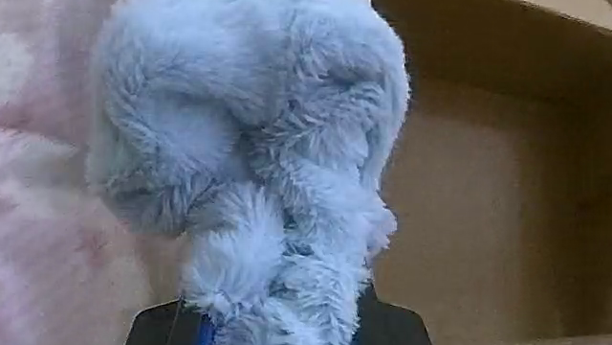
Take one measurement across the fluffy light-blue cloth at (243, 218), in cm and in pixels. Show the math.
True span ≈ 5.3 cm
Edges: (109, 204), (388, 235)
Span in the image = √((388 − 109)² + (235 − 204)²) = 281 px
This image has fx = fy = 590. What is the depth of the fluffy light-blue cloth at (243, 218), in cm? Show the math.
Depth = focal length × true span ÷ span in the image = 590 × 5.3 ÷ 281 = 11.1 cm
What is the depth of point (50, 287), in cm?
27.1
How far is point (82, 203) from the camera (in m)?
0.309
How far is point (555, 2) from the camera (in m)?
0.322
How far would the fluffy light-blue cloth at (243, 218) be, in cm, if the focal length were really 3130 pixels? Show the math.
Depth = focal length × true span ÷ span in the image = 3130 × 5.3 ÷ 281 = 59.0 cm
